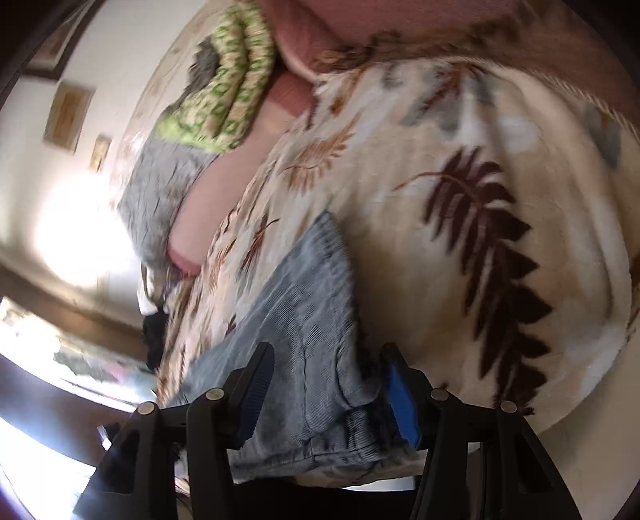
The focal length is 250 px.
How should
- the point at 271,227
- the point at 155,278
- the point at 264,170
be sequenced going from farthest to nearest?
the point at 155,278, the point at 264,170, the point at 271,227

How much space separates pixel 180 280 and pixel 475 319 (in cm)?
105.1

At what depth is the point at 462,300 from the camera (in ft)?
0.368

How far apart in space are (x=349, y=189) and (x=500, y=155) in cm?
14.8

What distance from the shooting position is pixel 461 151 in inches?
5.08

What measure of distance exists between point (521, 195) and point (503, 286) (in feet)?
0.169

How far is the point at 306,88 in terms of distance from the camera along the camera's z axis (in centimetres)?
54.0

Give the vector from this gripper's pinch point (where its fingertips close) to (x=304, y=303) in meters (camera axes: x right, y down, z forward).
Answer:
(-0.017, -0.020, 0.059)

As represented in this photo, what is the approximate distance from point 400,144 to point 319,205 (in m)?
0.113

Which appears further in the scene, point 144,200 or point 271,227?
point 144,200

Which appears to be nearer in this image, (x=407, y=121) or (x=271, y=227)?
(x=407, y=121)

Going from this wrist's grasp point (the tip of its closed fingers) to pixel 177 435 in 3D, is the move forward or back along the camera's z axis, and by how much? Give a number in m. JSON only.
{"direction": "back", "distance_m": 0.069}

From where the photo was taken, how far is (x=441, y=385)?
110 millimetres

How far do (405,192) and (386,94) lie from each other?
0.639ft

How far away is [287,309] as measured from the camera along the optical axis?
204mm

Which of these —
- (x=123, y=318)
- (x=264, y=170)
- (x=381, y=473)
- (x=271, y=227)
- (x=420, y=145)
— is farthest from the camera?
(x=123, y=318)

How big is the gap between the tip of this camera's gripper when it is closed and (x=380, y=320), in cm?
4.1

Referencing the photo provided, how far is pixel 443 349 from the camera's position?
0.373 ft

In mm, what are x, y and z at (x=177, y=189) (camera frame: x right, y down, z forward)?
(-480, -305, 655)

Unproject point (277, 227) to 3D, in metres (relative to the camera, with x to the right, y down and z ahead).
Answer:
(-0.068, -0.080, 0.345)

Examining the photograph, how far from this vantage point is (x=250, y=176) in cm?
67.1

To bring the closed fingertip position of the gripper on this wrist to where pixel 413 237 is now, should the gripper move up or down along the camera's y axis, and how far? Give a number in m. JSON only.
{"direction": "up", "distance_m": 0.065}

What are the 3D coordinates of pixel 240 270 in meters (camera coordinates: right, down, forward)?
(-0.148, -0.021, 0.419)

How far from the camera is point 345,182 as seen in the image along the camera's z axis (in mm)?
240

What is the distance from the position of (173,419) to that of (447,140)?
8.76 inches

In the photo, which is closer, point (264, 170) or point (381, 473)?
point (381, 473)

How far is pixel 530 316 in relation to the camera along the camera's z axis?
0.084m
